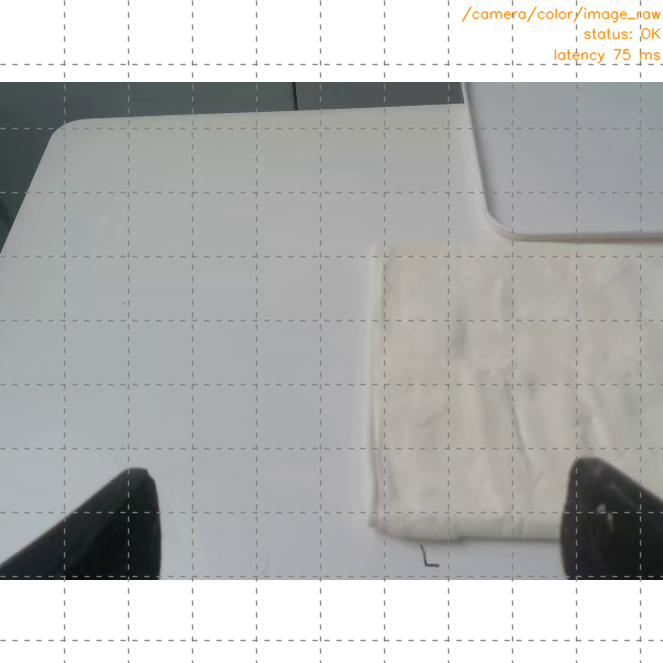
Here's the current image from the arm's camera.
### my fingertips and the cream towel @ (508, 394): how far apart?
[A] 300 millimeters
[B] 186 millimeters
A

